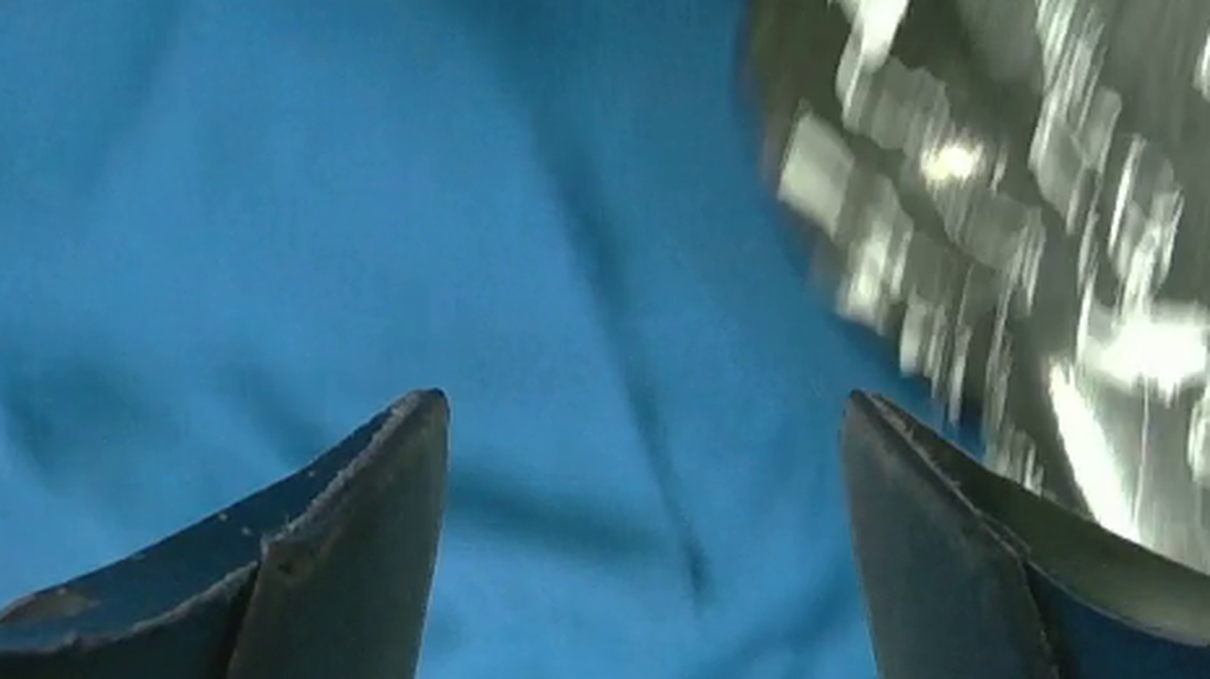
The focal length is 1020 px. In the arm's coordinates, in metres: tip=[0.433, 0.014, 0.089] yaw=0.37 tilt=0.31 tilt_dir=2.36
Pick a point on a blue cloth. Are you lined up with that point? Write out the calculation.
Blue cloth: pixel (357, 110)
Where the gripper would land: (693, 158)
Offset right in the image ≈ -0.073 m
Offset up in the image ≈ 0.009 m
Image right, in the arm's axes = (cos(yaw), sin(yaw)) = (cos(0.37), sin(0.37)) = (0.932, 0.362)
Image up, in the arm's axes = (-sin(yaw), cos(yaw)) = (-0.362, 0.932)
Move = offset right × image right + offset up × image up = -0.073 × (0.932, 0.362) + 0.009 × (-0.362, 0.932) = (-0.071, -0.018) m
Target = tip + move = (0.433, 0.014) + (-0.071, -0.018) = (0.362, -0.004) m
Length of the move = √((-0.071)² + (-0.018)²) = 0.073 m
Lined up (within 0.02 m)? 0.073 ≥ 0.02, so no
